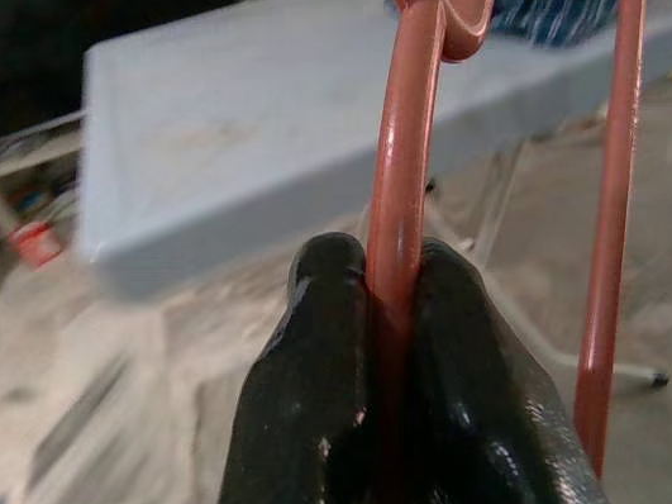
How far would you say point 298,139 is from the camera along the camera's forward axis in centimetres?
33.6

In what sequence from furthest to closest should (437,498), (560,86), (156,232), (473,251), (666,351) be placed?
(666,351) > (473,251) > (560,86) > (156,232) > (437,498)

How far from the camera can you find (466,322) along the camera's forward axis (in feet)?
0.22

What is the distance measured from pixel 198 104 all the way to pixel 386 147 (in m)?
0.39

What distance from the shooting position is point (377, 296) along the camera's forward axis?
0.07 m

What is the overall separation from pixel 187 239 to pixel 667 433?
90.5 centimetres

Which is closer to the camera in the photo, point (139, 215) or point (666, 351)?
point (139, 215)

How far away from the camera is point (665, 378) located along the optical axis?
0.92m

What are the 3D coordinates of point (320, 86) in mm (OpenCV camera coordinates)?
(-12, -132, 408)

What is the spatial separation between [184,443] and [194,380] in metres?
0.16

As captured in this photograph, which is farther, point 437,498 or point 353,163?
point 353,163

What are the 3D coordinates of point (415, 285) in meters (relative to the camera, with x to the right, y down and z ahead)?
(0.012, 0.005, 0.076)

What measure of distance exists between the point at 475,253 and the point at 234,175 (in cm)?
49.1

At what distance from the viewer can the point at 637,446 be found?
2.815 ft

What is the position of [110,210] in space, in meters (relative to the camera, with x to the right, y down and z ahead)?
(-0.132, -0.024, 0.306)

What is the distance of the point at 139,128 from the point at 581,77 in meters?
0.34

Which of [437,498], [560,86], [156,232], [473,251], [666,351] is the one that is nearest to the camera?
[437,498]

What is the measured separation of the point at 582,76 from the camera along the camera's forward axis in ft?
1.17

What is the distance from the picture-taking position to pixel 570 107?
367 mm

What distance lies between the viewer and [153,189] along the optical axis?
0.32 metres

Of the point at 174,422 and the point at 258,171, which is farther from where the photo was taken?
the point at 174,422

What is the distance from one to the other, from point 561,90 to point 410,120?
32.6 centimetres

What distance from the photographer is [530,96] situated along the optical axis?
1.142 ft
